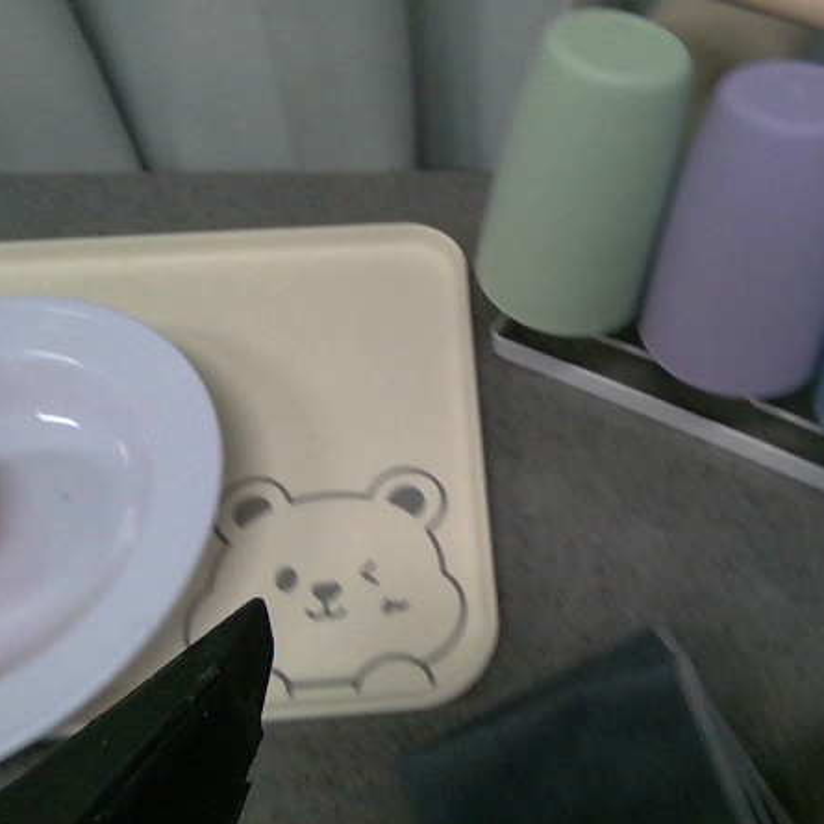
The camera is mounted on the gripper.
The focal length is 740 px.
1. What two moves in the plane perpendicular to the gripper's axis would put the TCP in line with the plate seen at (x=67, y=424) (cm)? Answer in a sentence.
Aligning the claw with the plate seen at (x=67, y=424) in the gripper's own frame takes 21.8 centimetres to the left and 9.6 centimetres down.
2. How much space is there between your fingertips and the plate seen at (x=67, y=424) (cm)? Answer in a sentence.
Right now, the plate seen at (x=67, y=424) is 33.6 centimetres from the gripper tips.
